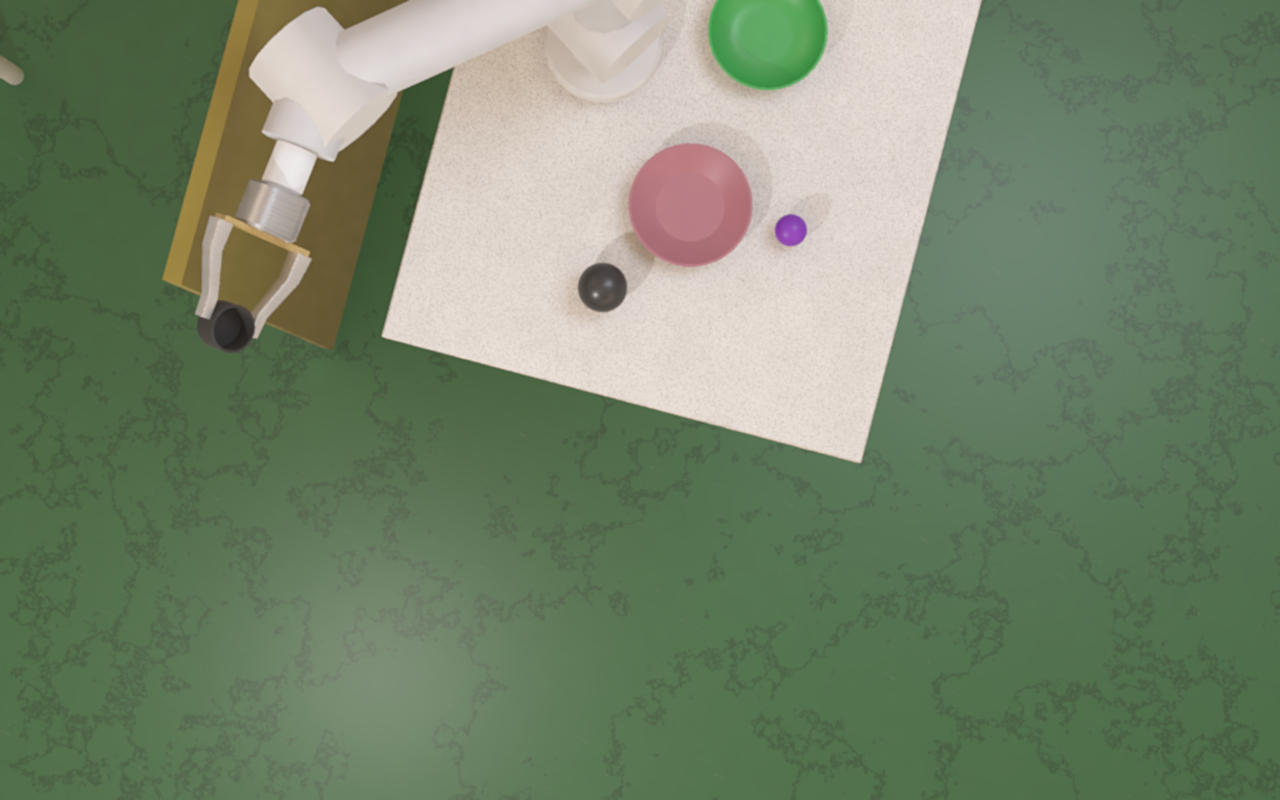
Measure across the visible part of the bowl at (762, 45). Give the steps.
Actual size ~ 13.1 cm
Edge pixels: (710, 45), (825, 45)
Apparent size = 825 - 710 = 115 px
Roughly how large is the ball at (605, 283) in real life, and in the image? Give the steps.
Actual size ~ 5.5 cm
Edge pixels: (585, 305), (619, 270)
Apparent size = sqrt((619 - 585)**2 + (305 - 270)**2) = 49 px
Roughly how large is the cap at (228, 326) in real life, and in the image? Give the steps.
Actual size ~ 6.1 cm
Edge pixels: (198, 317), (253, 335)
Apparent size = sqrt((253 - 198)**2 + (335 - 317)**2) = 58 px
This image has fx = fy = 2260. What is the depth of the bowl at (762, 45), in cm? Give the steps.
Distance = focal length * actual size / apparent size = 2260 * 13.1 / 115 = 257.4 cm
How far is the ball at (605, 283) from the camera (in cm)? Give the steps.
Distance = focal length * actual size / apparent size = 2260 * 5.5 / 49 = 253.7 cm
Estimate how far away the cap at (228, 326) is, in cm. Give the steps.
Distance = focal length * actual size / apparent size = 2260 * 6.1 / 58 = 237.7 cm
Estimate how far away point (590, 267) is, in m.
2.539
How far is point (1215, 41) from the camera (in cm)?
348.8
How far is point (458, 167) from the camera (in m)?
2.585
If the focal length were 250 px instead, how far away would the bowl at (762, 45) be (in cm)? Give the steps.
Distance = focal length * actual size / apparent size = 250 * 13.1 / 115 = 28.5 cm
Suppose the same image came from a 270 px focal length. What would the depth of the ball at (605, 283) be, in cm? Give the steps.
Distance = focal length * actual size / apparent size = 270 * 5.5 / 49 = 30.3 cm
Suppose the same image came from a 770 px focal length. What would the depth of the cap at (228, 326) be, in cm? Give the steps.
Distance = focal length * actual size / apparent size = 770 * 6.1 / 58 = 81.0 cm
